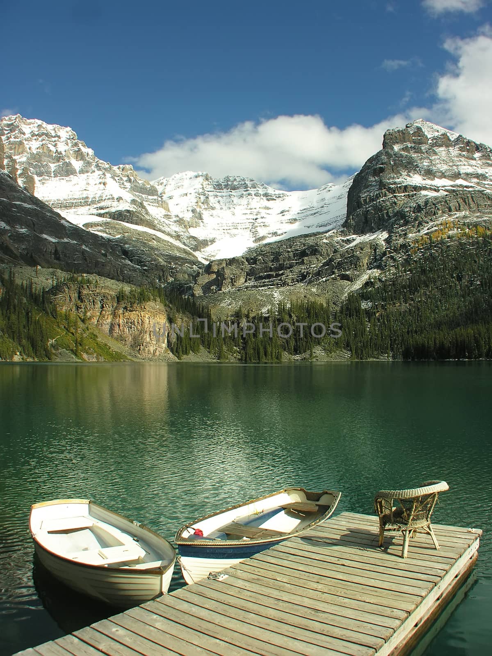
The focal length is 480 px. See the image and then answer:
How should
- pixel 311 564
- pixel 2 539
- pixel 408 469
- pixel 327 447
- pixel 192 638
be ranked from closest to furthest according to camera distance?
pixel 192 638 < pixel 311 564 < pixel 2 539 < pixel 408 469 < pixel 327 447

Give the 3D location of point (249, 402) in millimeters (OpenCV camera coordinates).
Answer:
(476, 10154, 64938)

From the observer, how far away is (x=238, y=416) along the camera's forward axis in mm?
52219

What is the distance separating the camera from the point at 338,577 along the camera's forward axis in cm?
1242

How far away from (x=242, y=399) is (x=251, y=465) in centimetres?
3714

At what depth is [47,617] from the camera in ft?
45.1

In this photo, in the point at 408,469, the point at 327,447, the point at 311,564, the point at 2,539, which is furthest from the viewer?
the point at 327,447

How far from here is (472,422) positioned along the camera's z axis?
1818 inches

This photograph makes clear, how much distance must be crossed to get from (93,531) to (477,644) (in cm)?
1241

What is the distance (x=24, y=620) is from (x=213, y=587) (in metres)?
5.99

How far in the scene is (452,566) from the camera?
13414 millimetres

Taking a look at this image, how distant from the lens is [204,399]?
67.4 meters

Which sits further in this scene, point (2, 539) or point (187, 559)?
point (2, 539)

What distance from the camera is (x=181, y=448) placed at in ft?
121

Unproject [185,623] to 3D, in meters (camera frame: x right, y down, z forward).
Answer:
(-1.31, 6.35, 10.23)

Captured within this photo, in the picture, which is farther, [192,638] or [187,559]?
[187,559]

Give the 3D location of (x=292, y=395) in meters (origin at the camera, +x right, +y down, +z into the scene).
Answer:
(7.15, 10.40, 73.81)

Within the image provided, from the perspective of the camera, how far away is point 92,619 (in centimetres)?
1360

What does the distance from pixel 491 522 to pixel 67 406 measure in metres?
49.9

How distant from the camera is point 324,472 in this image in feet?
97.8

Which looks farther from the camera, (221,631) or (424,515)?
(424,515)

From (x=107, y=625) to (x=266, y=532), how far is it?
24.9 ft

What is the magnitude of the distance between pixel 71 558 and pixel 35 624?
1839 millimetres
